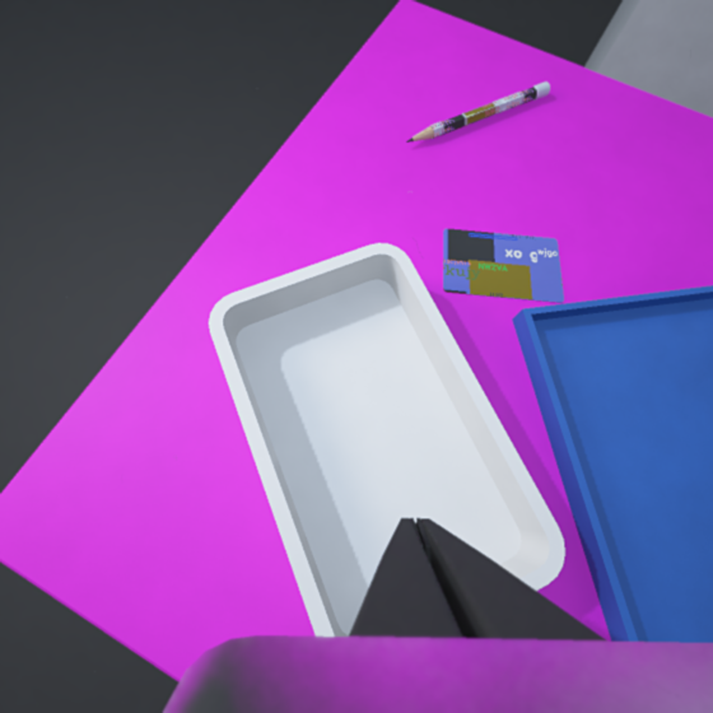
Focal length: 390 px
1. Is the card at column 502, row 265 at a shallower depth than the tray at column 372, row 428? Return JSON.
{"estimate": false}
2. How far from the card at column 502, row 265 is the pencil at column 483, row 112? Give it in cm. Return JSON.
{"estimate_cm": 14.1}
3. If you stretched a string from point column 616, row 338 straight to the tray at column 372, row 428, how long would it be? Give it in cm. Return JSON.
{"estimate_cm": 17.8}
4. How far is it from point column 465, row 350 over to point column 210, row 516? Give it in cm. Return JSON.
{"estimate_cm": 18.5}
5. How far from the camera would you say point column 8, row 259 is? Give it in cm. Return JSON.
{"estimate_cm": 109.3}
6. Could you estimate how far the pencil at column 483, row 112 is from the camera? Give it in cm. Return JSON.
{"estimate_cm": 31.9}
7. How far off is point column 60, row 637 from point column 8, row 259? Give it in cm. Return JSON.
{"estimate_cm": 97.8}
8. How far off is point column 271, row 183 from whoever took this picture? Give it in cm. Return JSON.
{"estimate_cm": 29.6}
